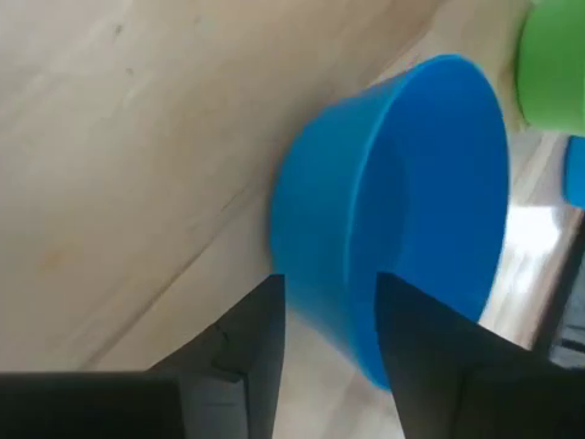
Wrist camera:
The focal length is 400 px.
Answer down or up: on screen, which way is the blue bowl at (389, 203) from the green bowl at (573, 37)? down
Quick one: left or right to back the gripper off from the blue bowl at (389, 203)? left
Which horizontal direction in the frame leads the blue bowl at (389, 203) to the green bowl at (573, 37)? right
moving the gripper 8.9cm forward: do the fingertips end up short of the green bowl at (573, 37)? Return a boolean. true
